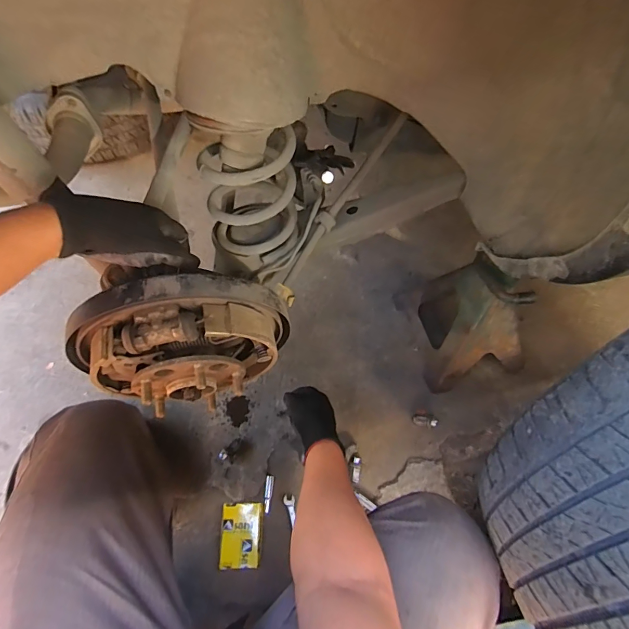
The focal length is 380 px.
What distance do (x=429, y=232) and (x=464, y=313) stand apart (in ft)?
1.432

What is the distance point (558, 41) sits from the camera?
33.4 centimetres

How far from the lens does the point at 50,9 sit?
330 mm

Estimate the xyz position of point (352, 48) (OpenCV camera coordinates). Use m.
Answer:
(0.040, -0.286, 0.413)

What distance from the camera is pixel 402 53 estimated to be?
412mm

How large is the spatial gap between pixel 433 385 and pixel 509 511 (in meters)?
0.496

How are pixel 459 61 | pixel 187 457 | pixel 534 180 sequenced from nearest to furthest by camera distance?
pixel 459 61, pixel 534 180, pixel 187 457

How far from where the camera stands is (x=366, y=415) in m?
0.837

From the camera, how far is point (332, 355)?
89.3cm

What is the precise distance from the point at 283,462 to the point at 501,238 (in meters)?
0.574

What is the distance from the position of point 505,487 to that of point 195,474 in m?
0.615

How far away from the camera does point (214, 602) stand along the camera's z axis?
66.6cm

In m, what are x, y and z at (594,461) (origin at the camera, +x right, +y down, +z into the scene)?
(0.203, 0.107, 0.278)

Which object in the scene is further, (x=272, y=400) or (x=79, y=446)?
(x=272, y=400)

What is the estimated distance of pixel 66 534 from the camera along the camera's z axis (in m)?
0.426

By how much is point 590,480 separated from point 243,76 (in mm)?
450

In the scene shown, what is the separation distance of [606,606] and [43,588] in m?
0.506

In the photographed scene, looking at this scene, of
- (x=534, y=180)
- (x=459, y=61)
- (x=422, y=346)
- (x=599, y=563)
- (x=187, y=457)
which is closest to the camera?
(x=599, y=563)

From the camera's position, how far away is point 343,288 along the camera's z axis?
0.967 metres

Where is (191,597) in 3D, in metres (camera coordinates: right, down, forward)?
(-0.213, 0.490, 0.666)

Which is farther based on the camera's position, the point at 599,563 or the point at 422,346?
the point at 422,346

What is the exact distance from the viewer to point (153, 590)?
42.2 cm

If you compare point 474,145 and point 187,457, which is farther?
point 187,457
